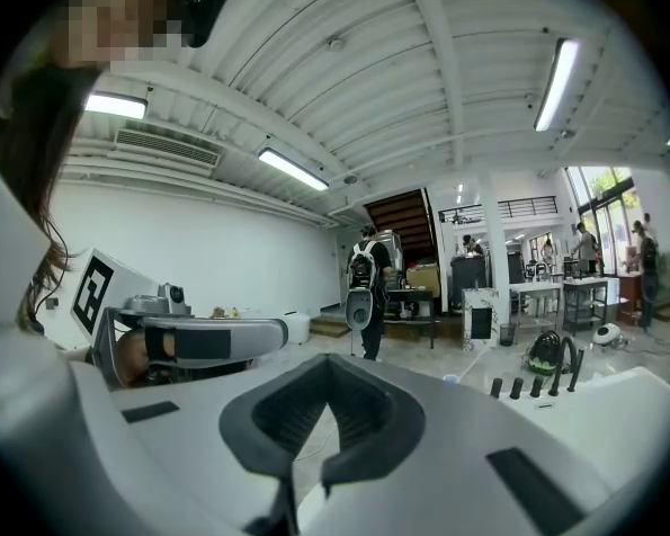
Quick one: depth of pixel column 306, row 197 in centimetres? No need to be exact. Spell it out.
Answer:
three hundred thirty-two centimetres
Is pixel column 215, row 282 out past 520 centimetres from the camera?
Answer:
no
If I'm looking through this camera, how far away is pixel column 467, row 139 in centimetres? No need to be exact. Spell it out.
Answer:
one hundred sixty-four centimetres
